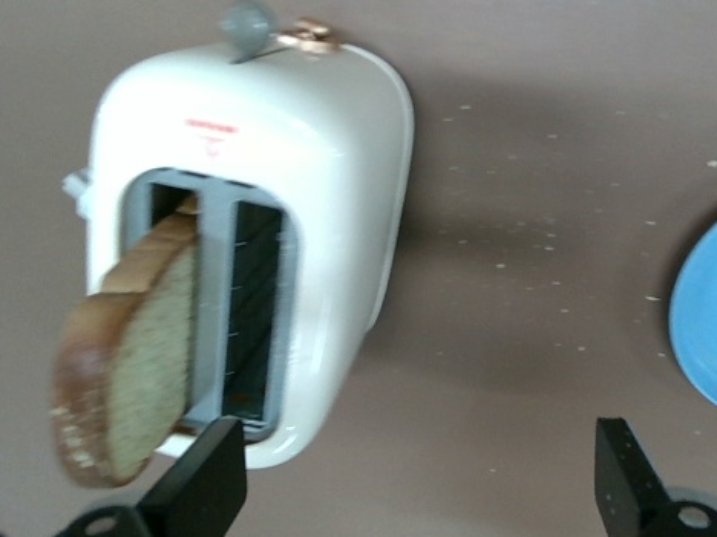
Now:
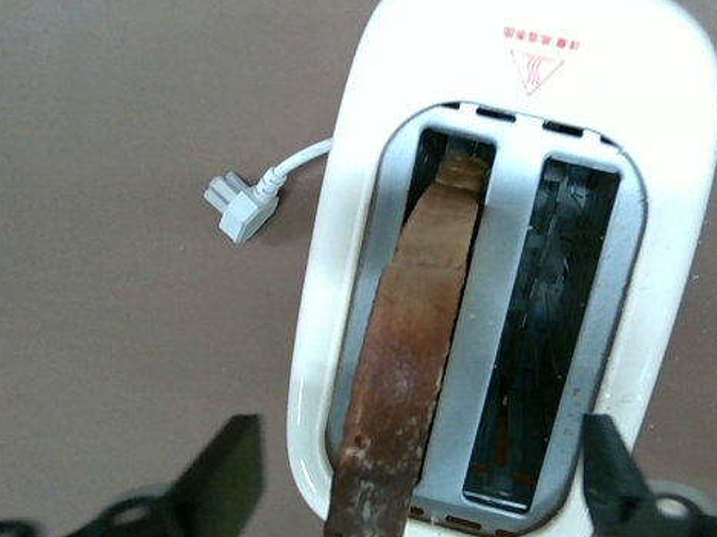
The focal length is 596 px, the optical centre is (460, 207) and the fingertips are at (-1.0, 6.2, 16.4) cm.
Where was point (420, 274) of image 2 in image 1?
[102, 303]
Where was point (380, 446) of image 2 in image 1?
[74, 407]
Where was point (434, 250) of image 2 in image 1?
[126, 280]
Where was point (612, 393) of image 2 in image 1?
[298, 353]
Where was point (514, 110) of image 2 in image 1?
[204, 173]
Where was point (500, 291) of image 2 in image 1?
[220, 287]
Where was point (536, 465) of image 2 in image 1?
[266, 397]
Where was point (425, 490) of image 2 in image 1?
[192, 417]
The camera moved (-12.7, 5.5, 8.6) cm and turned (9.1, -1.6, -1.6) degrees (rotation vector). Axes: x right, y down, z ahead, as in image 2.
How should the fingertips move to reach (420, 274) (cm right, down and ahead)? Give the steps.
Same point in image 1: (102, 303)
Lens distortion: small
Without the rotation = (102, 303) rotated by (-9.1, 1.6, 1.6) degrees = (107, 391)
Shift in x = 107 - 420 = -313 px
Pixels from centre = 107 - 460 = -353 px
Depth = (focal length × move right - pixels from centre × move ahead) / shift = (596 × (-12.7) - (-353) × 8.6) / (-313) = (-7569.2 - (-3035.8)) / (-313) = -4533.4 / (-313) = 14.5 cm
Right of the camera = (x - centre x) × depth / focal length = (420 - 460) × 14.5 / 596 = -1.0 cm
Down from the camera = (y - centre y) × depth / focal length = (274 - 207) × 14.5 / 596 = 1.6 cm
Offset = (right, down, depth) - fingertips = (-1.0, 1.6, 14.5) - (-1.0, 6.2, 16.4) = (0.0, -4.6, -1.9) cm
Between the fingers? no
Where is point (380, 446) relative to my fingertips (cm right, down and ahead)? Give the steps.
Same point in image 1: (74, 407)
Lens distortion: small
Without the rotation = (74, 407) rotated by (-9.1, 1.6, 1.6) degrees = (65, 503)
Shift in x = 65 - 380 = -315 px
Pixels from centre = 65 - 460 = -395 px
Depth = (focal length × move right - pixels from centre × move ahead) / shift = (596 × (-12.7) - (-395) × 8.6) / (-315) = (-7569.2 - (-3397)) / (-315) = -4172.2 / (-315) = 13.2 cm
Right of the camera = (x - centre x) × depth / focal length = (380 - 460) × 13.2 / 596 = -1.8 cm
Down from the camera = (y - centre y) × depth / focal length = (446 - 207) × 13.2 / 596 = 5.3 cm
Offset = (right, down, depth) - fingertips = (-1.8, 5.3, 13.2) - (-1.0, 6.2, 16.4) = (-0.8, -0.9, -3.2) cm
Between the fingers? maybe
